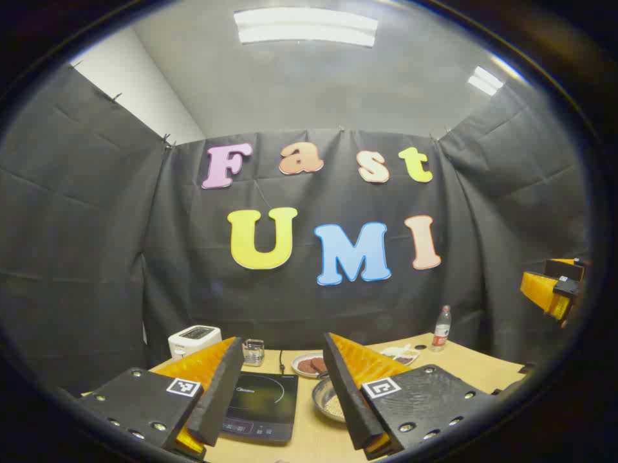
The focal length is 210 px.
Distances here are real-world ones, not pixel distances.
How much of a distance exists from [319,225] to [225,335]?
80.6 cm

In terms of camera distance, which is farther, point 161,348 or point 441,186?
point 441,186

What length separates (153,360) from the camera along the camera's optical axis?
27.28 inches

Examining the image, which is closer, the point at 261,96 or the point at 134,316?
the point at 134,316

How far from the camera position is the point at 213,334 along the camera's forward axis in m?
0.621

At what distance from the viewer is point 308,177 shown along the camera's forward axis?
3.659ft

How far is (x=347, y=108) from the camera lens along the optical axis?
208.2 cm

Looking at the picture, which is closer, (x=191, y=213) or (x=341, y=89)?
(x=191, y=213)

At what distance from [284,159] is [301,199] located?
1.067 feet

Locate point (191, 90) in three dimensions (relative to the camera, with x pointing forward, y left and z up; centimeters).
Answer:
(153.5, 127.1, 188.6)

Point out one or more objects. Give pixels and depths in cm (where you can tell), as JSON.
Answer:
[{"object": "small wire basket", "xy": [255, 351]}, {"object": "white toaster", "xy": [193, 339], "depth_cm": 52.1}, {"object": "wooden bench", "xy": [471, 363]}, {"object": "pot", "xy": [324, 397]}, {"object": "induction cooktop", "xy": [261, 404]}, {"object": "clear plastic bottle", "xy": [441, 327]}]

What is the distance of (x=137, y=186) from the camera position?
871 mm

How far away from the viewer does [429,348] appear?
673mm

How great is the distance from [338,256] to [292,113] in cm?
218.0

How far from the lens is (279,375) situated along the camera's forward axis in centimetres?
48.9

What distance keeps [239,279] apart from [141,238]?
2.118 ft

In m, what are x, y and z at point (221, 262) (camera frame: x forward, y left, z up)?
(0.934, 0.429, -0.171)

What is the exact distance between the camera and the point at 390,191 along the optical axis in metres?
1.112
